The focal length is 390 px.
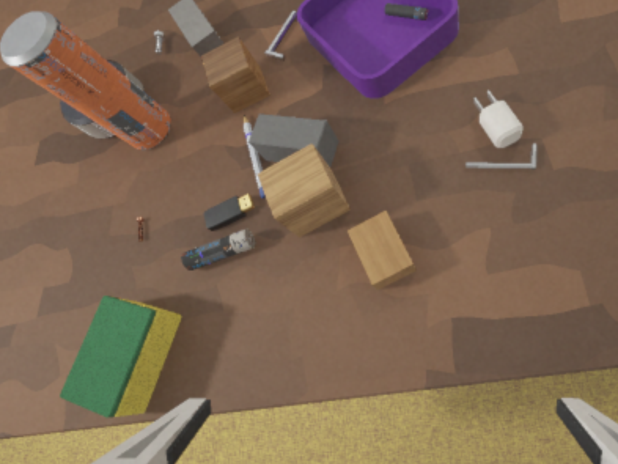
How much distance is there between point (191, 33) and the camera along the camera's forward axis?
0.473 meters

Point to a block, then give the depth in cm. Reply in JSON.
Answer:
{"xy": [381, 250], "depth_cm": 30.2}

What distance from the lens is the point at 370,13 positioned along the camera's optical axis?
16.23 inches

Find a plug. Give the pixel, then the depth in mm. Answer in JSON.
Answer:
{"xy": [499, 121], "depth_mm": 296}

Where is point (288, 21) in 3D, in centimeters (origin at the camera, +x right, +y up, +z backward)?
(-1.6, 23.0, -45.0)

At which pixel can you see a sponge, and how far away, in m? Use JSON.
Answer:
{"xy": [120, 357], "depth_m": 0.345}

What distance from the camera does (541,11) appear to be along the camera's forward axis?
33.7cm

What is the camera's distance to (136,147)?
1.531 feet

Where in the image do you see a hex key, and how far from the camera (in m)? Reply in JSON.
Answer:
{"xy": [508, 165], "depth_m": 0.298}

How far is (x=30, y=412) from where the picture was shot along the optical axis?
0.411m

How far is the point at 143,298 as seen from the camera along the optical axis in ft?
1.329

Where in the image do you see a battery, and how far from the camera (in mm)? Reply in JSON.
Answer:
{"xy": [217, 250], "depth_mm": 368}

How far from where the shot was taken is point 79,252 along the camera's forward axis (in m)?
0.459

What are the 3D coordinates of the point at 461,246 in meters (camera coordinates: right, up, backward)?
(0.125, -0.012, -0.296)

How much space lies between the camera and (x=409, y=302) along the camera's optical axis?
0.979 ft
